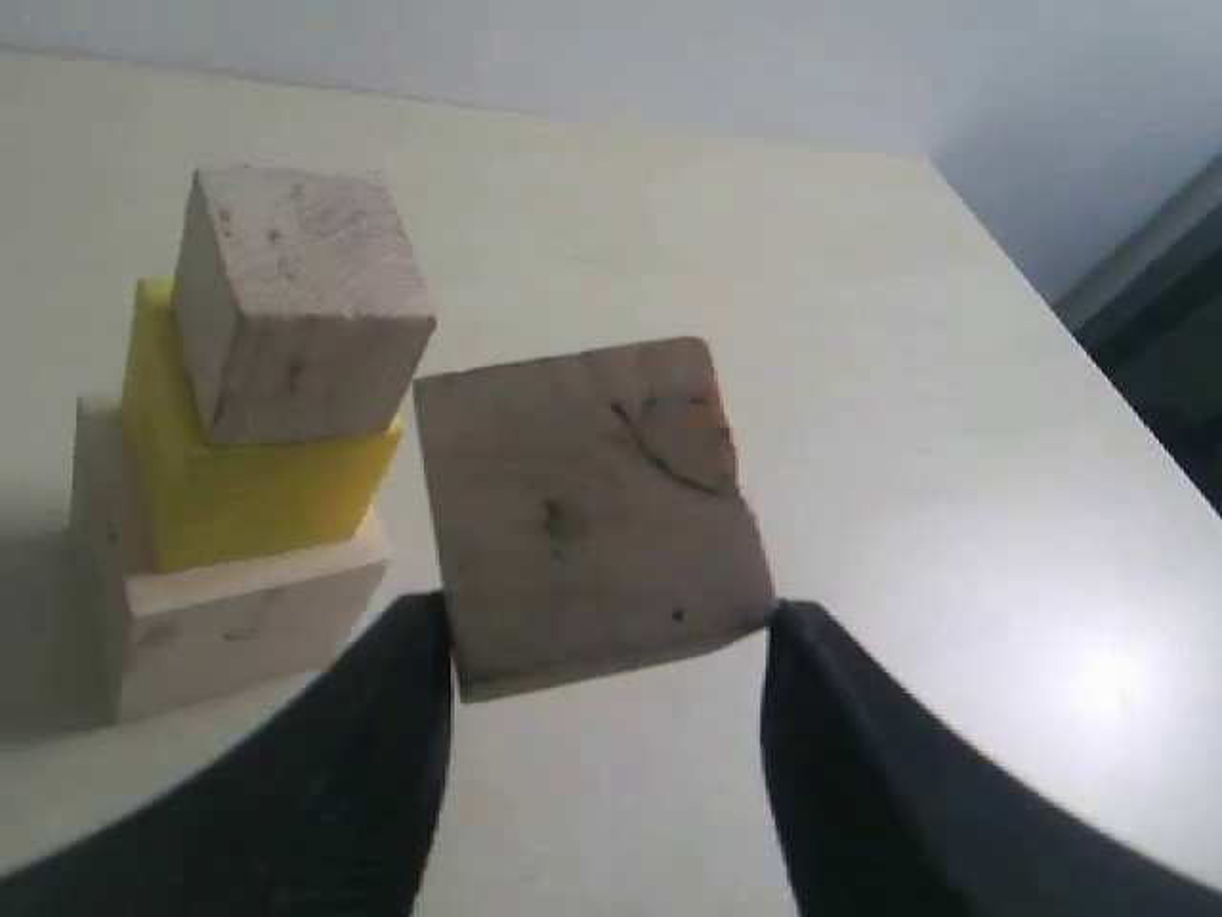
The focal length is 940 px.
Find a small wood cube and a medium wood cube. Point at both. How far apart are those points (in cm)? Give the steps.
Small wood cube: at (581, 505), depth ~ 11.3 cm
Medium wood cube: at (296, 295), depth ~ 22.3 cm
Gap in the image plane ~ 8.1 cm
Depth gap = 22.3 - 11.3 = 11.0 cm
Straight-line distance = sqrt(gap in the image plane**2 + depth gap**2) = sqrt(8.1**2 + 11.0**2) = 13.7 cm
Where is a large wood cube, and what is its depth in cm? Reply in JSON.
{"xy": [231, 602], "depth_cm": 29.2}
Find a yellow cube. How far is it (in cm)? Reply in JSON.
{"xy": [251, 478], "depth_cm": 26.3}
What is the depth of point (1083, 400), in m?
0.763
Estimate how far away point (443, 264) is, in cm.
53.5
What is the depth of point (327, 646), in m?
0.353
